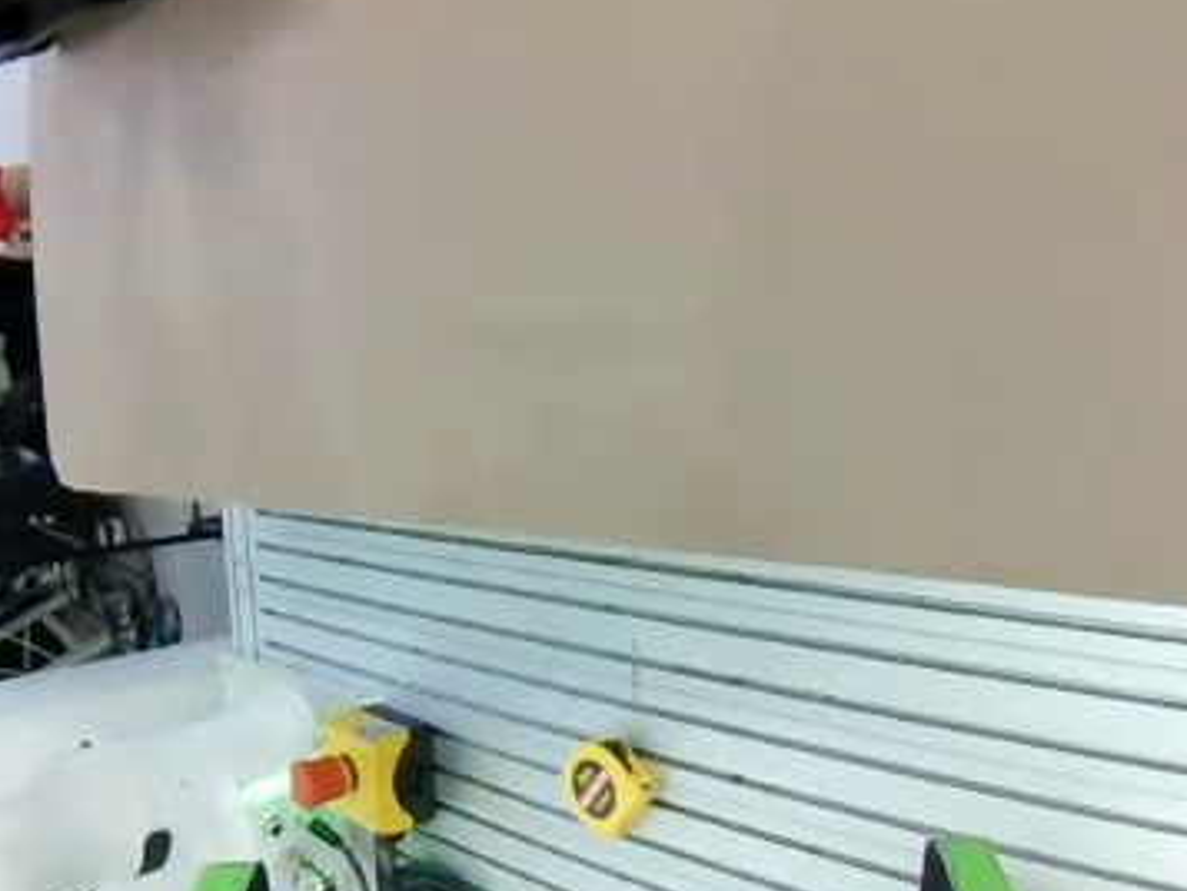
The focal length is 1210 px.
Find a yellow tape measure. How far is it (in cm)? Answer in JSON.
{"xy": [603, 776], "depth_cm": 75.3}
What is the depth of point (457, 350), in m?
0.605
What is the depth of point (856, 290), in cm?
43.7
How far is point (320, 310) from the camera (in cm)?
69.1
